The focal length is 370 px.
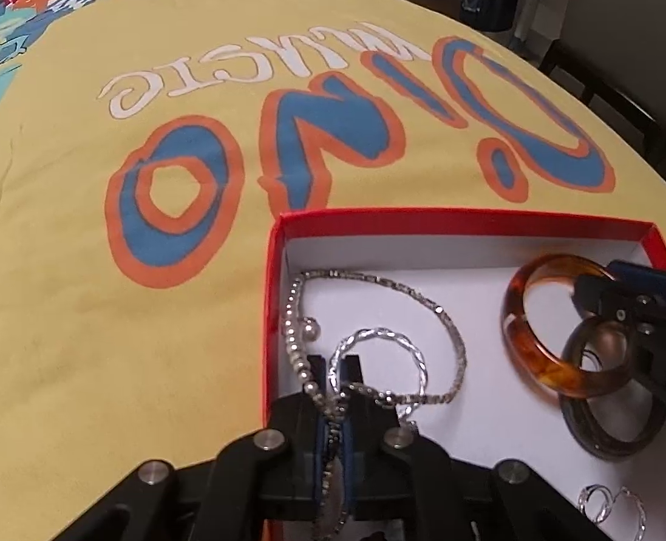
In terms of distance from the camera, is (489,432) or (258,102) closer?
(489,432)

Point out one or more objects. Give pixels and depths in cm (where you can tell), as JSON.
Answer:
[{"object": "silver chain", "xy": [461, 354]}, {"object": "red box", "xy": [458, 225], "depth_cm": 14.6}]

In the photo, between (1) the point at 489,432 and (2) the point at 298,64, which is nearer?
(1) the point at 489,432

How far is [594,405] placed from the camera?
0.430ft

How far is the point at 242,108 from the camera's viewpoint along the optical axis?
221mm

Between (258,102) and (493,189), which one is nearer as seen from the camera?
(493,189)

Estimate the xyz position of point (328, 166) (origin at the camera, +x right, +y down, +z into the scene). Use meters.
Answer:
(-0.002, -0.056, 0.195)

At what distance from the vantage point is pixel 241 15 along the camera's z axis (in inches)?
14.21

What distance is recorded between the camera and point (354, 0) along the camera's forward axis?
410 millimetres

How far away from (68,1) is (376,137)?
0.939 m

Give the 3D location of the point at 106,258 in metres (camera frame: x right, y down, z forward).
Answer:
(-0.111, -0.006, 0.159)

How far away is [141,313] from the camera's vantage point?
14.6 cm

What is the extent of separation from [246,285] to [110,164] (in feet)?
0.420

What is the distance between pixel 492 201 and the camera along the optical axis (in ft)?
0.611

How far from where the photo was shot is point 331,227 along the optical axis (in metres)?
0.143

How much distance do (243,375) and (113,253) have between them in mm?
91

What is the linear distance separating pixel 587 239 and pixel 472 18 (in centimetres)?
147.0

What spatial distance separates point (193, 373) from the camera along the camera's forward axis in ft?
0.442
